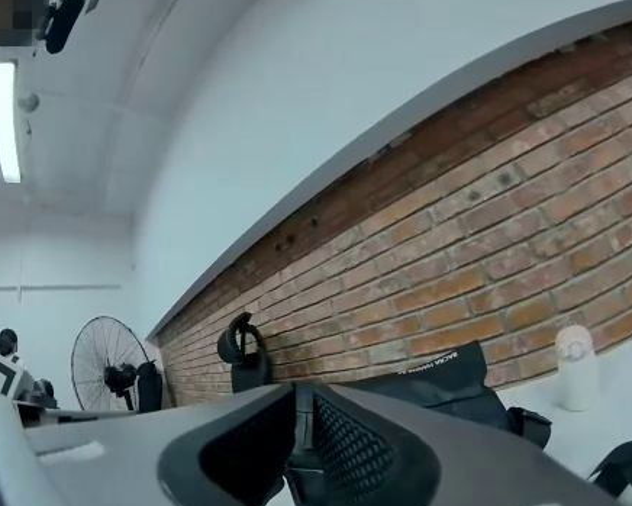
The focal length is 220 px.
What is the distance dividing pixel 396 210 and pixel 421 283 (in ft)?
0.67

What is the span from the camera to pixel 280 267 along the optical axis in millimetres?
834

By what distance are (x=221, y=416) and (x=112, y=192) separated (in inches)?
126.82

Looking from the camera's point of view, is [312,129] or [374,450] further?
[312,129]

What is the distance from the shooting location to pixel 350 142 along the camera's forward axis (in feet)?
1.71

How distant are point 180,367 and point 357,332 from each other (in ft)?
5.88

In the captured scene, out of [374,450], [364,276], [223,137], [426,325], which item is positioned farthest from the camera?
[223,137]

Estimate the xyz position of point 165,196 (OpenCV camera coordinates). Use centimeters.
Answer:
(-115.3, -46.2, 148.7)

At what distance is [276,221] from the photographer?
2.507 feet

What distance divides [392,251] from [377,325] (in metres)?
0.21

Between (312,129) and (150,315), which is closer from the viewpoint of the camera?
(312,129)

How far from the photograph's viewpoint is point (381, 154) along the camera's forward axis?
61.2 centimetres

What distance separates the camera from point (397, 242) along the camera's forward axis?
56.6 cm

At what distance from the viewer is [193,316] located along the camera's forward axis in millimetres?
1354

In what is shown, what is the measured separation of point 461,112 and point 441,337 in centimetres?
58.1

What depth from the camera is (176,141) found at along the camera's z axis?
1.48 metres

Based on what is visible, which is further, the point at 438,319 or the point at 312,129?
the point at 312,129

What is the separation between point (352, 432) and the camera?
0.215ft

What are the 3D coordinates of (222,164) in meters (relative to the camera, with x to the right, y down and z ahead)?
(-0.417, -0.407, 0.922)

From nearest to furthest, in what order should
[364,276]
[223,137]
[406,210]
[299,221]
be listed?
[406,210]
[364,276]
[299,221]
[223,137]

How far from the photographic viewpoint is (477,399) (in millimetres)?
168

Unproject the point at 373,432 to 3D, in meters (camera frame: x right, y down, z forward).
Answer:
(0.020, 0.060, 0.058)

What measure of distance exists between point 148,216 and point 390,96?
232.9cm
